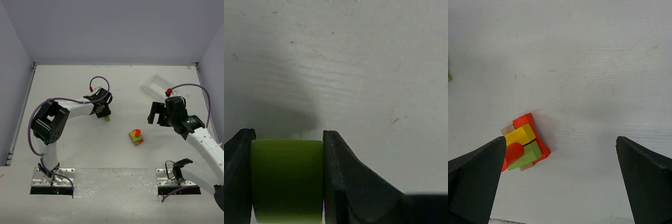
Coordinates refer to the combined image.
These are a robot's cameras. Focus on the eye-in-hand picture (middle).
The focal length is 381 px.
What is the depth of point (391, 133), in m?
0.173
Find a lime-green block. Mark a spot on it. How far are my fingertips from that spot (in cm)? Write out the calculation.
Where the fingertips would meet: pixel (285, 156), depth ≈ 14.8 cm
Lime-green block: pixel (287, 180), depth ≈ 12.6 cm
Ahead = object depth - fingertip depth = 12.6 - 14.8 = -2.2 cm
Right of the fingertips ≈ 0.2 cm
Down from the fingertips ≈ 0.5 cm
Straight-line distance = sqrt(ahead^2 + right^2 + down^2) = sqrt((-2.2)^2 + 0.2^2 + 0.5^2) = 2.3 cm
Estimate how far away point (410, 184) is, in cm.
18.9
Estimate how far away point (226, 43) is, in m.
0.135
